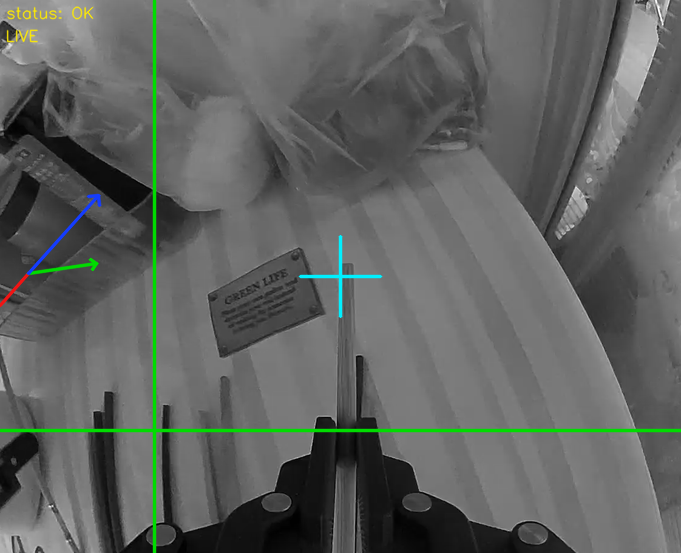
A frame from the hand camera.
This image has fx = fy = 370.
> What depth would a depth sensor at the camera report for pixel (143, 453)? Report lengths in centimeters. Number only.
21.2
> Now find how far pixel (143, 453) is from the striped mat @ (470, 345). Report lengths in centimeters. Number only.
22.4
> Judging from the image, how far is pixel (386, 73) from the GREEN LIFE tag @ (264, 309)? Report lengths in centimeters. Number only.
15.8
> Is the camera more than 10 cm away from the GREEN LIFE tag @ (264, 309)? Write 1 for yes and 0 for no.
1
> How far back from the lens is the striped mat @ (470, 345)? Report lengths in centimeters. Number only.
18.9
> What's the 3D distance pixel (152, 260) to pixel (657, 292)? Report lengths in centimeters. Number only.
44.0
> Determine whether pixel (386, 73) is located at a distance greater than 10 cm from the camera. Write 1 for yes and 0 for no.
1
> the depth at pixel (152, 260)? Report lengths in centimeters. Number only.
27.4
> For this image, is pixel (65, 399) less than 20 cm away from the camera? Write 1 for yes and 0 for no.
0
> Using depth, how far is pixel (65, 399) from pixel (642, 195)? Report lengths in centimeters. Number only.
52.2
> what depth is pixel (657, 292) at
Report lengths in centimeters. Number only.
25.1
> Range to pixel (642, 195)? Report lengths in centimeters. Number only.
23.1
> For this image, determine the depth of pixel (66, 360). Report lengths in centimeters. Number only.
26.7
